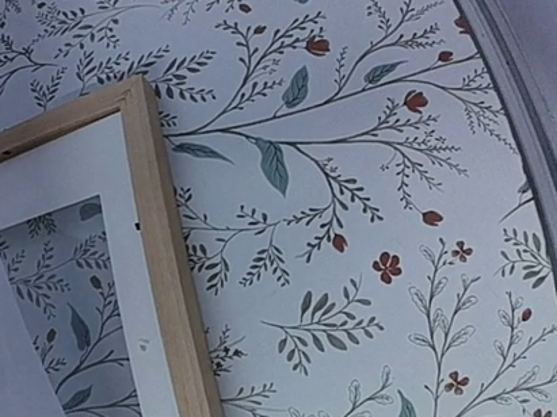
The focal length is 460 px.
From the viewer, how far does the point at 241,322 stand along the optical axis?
0.262 m

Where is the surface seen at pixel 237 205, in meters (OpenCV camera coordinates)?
(-0.024, -0.002, 0.278)

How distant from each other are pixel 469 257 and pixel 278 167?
12.6 cm

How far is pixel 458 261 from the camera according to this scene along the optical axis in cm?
25.4

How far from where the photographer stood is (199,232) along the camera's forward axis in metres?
0.277

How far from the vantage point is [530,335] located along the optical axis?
0.239m

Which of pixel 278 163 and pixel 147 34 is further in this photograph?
pixel 147 34

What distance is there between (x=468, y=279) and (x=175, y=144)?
19.9 centimetres

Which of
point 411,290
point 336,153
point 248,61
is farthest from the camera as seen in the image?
point 248,61

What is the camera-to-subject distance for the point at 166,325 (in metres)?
0.242

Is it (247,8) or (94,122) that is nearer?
(94,122)

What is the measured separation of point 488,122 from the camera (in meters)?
0.271

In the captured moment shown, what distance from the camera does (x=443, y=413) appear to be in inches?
9.27

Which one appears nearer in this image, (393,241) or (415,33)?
(393,241)

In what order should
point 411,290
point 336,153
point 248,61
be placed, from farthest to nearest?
point 248,61 > point 336,153 > point 411,290

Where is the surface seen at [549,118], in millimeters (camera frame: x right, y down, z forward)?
(211, -71, 314)

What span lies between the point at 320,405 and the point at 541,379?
0.134 m

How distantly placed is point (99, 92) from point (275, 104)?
11.6 centimetres

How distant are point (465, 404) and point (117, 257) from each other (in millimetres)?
221

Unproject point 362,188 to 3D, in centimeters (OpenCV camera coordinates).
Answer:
(5.0, -1.2, 27.1)

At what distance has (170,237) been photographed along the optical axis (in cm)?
25.3

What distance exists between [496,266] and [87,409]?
268 mm

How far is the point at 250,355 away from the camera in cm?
25.6
